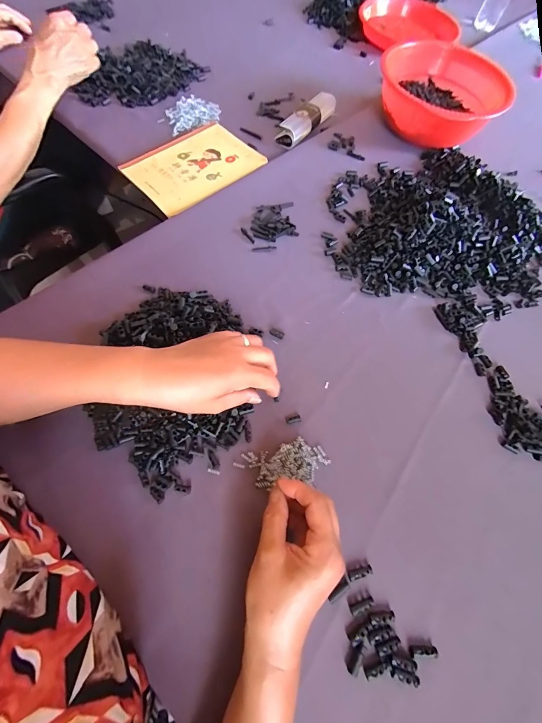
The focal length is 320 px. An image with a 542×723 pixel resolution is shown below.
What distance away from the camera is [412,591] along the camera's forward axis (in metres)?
0.323

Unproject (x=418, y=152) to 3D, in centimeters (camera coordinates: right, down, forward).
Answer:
(28.6, -40.5, 61.4)

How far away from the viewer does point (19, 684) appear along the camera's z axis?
0.183 m

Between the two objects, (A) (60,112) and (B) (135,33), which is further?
(B) (135,33)

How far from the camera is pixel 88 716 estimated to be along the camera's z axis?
0.189 metres

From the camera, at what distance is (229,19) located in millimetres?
991

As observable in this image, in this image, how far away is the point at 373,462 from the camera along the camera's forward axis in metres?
0.360

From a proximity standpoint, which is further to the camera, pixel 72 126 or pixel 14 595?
pixel 72 126

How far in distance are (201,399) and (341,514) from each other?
195 millimetres

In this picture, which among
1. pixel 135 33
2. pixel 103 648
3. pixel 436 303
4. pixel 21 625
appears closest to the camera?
pixel 21 625

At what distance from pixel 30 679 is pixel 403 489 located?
34.6cm

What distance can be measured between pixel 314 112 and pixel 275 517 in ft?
2.354

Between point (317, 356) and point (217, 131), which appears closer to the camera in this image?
point (317, 356)

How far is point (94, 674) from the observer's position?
21.3cm

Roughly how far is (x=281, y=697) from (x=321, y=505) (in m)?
0.131

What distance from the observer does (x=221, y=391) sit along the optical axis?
0.958 feet

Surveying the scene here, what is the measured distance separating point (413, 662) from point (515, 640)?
0.104 meters

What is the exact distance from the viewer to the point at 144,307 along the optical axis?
1.333 ft

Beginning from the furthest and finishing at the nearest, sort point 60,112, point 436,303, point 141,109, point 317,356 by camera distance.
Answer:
1. point 141,109
2. point 60,112
3. point 436,303
4. point 317,356

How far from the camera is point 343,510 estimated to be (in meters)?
0.339

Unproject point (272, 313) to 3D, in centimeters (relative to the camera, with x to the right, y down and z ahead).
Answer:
(0.2, -6.7, 43.6)

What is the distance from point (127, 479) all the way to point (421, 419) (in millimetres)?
345

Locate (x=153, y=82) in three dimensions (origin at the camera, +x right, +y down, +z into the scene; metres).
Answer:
(-0.242, -0.573, 0.649)
